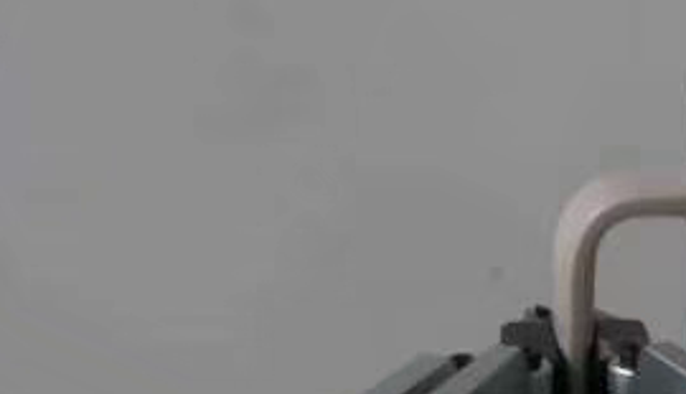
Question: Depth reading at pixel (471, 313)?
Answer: 50.1 centimeters

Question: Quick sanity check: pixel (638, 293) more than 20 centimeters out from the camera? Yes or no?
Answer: yes

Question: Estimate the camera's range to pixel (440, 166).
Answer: 48.7 centimeters

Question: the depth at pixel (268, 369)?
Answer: 53.2 centimeters

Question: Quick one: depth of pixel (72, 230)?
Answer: 54.1 centimeters

